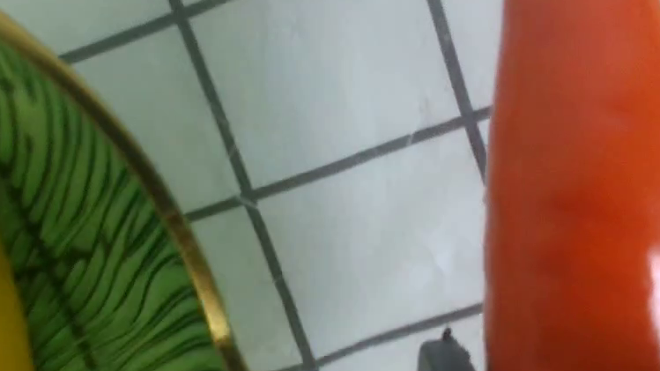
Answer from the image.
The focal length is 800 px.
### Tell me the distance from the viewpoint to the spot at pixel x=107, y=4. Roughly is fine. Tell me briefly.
It's 163 mm away.

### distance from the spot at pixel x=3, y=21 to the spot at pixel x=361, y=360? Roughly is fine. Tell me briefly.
My estimate is 105 mm.

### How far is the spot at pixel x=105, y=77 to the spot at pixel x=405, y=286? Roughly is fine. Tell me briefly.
About 78 mm apart.

